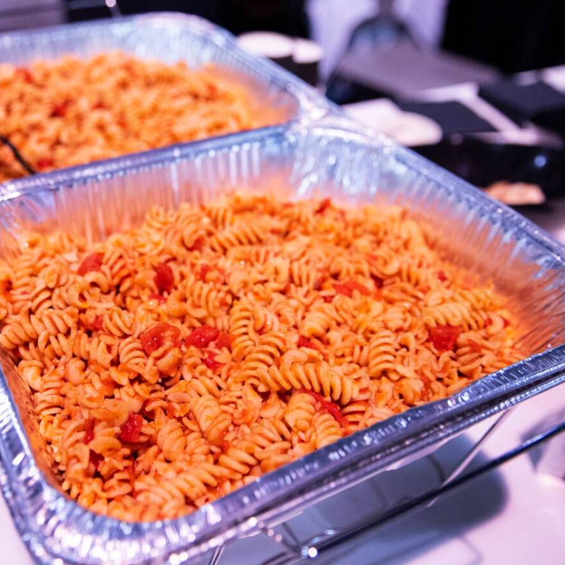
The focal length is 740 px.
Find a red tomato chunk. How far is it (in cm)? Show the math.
Pixel: (328, 406)
Edges: (301, 388), (345, 422)
Size in pixels = sqrt((345 - 301)^2 + (422 - 388)^2) = 56 px
Real size ≈ 2.5 cm
Depth = focal length * real size / size in pixels = 740 * 2.5 / 56 = 33.0 cm
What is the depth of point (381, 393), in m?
0.340
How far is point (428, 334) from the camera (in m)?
0.372
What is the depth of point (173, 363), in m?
0.342
